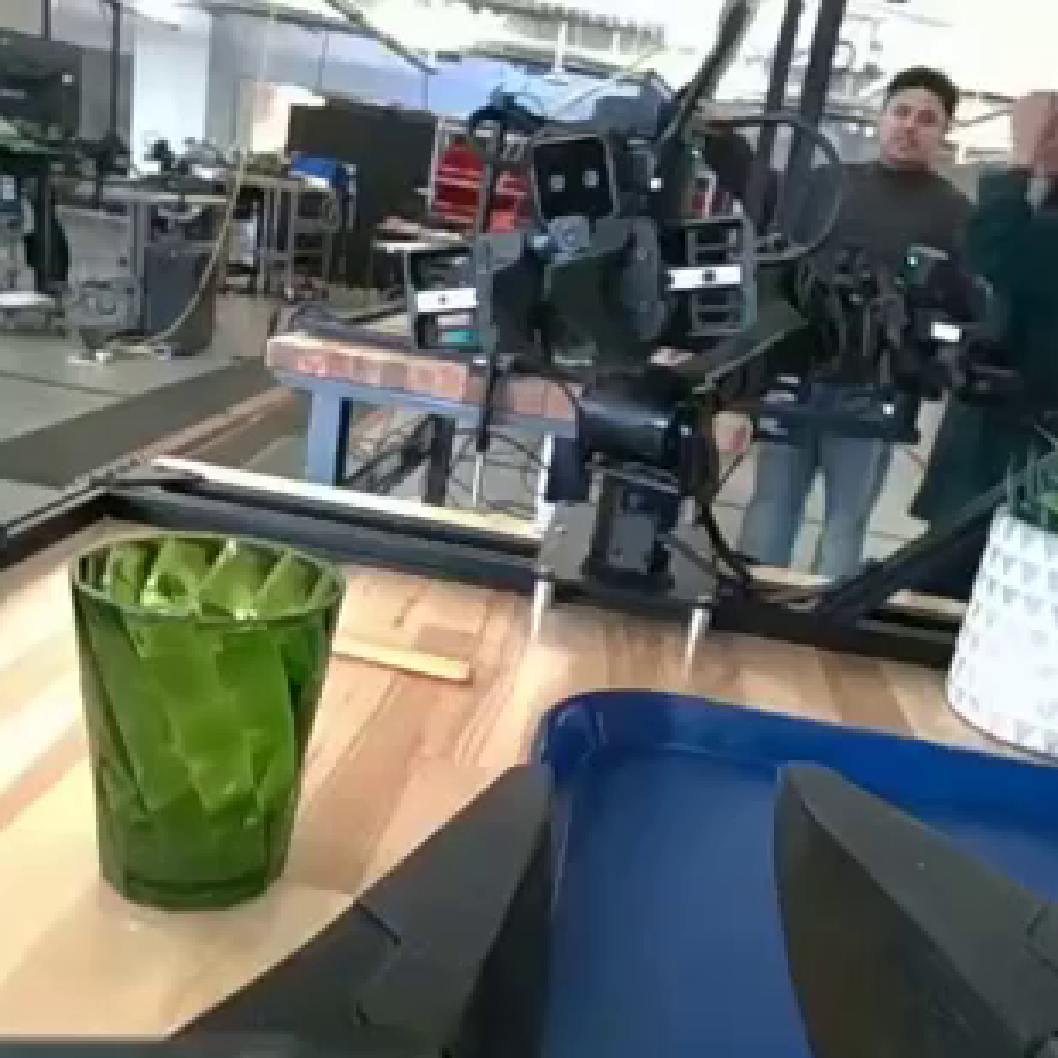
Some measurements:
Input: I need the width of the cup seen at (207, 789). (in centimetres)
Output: About 7.2 cm.
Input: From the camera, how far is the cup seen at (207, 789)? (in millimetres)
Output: About 371 mm.
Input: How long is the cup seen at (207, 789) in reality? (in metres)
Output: About 0.133 m.
